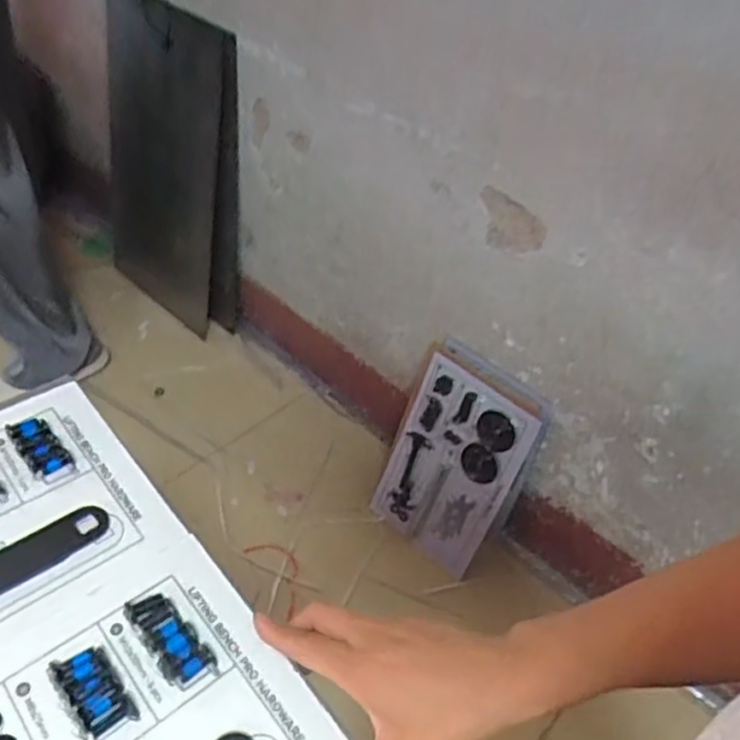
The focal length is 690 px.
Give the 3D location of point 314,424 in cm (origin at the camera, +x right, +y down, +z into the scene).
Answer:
(-12.5, 12.1, 152.9)

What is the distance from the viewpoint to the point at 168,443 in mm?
1413

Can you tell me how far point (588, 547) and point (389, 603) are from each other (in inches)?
14.77

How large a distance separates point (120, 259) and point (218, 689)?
1517 mm

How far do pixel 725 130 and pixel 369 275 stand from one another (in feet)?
2.17

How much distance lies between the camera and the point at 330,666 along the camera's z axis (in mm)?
400

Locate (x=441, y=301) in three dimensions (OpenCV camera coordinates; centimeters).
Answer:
(12.9, -12.5, 124.4)

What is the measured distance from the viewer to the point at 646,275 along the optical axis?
909mm

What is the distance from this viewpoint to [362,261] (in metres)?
1.24

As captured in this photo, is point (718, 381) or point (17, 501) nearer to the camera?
point (17, 501)

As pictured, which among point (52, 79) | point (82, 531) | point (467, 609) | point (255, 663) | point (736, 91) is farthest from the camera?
point (52, 79)

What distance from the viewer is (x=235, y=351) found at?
1603mm

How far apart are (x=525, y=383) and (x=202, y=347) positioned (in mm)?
808

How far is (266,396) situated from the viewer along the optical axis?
5.214ft

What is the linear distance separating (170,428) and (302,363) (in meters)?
0.34

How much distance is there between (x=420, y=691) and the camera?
37.8cm

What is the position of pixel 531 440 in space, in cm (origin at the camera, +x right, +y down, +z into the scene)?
(27.2, 11.8, 114.9)

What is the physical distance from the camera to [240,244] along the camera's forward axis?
4.854 feet

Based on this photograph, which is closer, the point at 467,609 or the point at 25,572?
the point at 25,572

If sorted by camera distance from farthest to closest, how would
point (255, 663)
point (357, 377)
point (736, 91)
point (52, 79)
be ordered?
point (52, 79), point (357, 377), point (736, 91), point (255, 663)

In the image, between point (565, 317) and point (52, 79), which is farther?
point (52, 79)

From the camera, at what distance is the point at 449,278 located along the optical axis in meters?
1.18
